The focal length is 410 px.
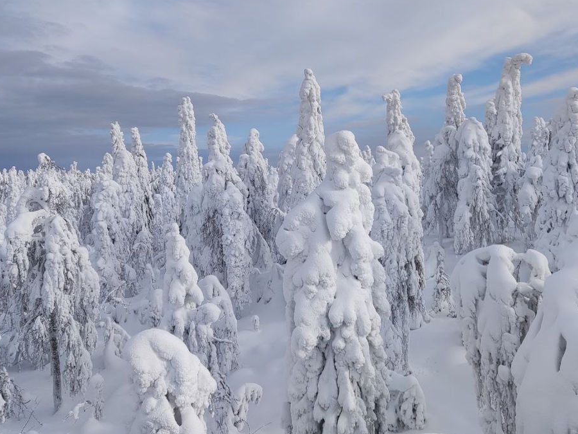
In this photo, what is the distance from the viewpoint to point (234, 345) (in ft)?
55.4

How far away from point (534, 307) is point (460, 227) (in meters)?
17.8

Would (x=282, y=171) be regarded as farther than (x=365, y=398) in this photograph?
Yes

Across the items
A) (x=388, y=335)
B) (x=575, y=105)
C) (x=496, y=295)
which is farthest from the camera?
(x=575, y=105)

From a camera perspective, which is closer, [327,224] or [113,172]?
[327,224]

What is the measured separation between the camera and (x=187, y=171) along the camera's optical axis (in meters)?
36.0

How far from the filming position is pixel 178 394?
324 inches

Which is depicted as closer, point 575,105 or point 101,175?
point 575,105

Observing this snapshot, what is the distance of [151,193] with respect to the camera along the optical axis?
4233 centimetres

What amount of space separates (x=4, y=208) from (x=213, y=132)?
53.7 metres

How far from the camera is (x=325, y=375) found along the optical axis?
29.3 ft

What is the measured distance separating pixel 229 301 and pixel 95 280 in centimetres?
561

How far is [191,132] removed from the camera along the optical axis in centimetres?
3534

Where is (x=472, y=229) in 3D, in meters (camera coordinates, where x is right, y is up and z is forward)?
(11.73, -0.81, 25.82)

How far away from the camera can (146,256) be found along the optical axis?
1408 inches

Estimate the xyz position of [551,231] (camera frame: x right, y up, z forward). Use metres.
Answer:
(13.18, -0.74, 20.04)

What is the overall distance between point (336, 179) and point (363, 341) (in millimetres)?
3572

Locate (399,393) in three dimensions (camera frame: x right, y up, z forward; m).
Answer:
(3.74, -5.93, 14.07)

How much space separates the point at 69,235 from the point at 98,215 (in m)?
14.5

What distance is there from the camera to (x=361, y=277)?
8952 millimetres

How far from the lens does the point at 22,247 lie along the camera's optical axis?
15.7 metres

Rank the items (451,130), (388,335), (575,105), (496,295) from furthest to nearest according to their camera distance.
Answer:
(451,130)
(575,105)
(388,335)
(496,295)

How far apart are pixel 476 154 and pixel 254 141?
1469 cm
